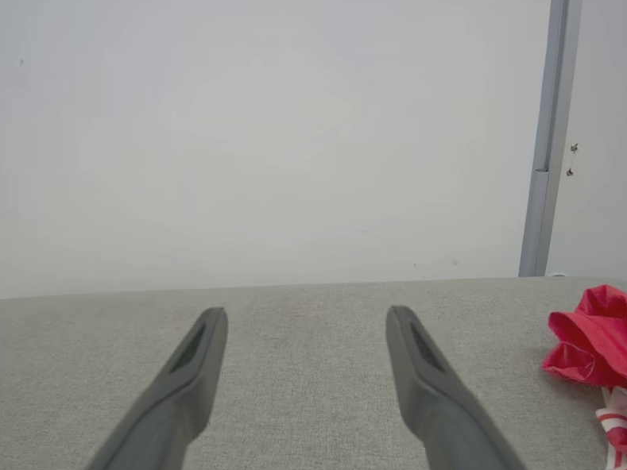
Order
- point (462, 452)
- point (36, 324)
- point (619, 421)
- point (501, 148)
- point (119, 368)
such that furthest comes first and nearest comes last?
point (501, 148)
point (36, 324)
point (119, 368)
point (619, 421)
point (462, 452)

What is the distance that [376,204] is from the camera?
63.4cm

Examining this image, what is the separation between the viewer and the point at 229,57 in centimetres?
55.8

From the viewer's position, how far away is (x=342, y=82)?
1.858ft

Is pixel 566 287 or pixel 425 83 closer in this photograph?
pixel 566 287

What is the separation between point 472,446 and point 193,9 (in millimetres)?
607

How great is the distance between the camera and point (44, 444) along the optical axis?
0.905 ft

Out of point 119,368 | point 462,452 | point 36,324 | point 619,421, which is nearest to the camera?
point 462,452

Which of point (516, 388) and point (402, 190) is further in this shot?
point (402, 190)

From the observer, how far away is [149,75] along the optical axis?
1.863ft

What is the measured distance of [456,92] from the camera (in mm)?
567

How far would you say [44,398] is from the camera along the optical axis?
323mm

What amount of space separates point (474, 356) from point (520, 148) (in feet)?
1.276

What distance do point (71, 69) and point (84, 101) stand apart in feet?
0.151

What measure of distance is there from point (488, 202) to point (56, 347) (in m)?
0.615

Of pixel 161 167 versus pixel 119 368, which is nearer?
pixel 119 368

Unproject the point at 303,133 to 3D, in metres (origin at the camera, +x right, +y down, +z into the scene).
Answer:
(-0.017, -0.152, 0.596)

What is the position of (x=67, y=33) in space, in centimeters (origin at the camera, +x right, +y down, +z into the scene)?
(-35.0, -28.6, 54.0)

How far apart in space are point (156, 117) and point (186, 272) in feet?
0.878

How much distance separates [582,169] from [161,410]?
729mm

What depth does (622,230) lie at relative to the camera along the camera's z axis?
2.162ft

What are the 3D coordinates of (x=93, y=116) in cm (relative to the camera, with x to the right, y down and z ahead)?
(-34.1, -18.4, 59.3)

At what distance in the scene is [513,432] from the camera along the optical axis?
0.837 feet
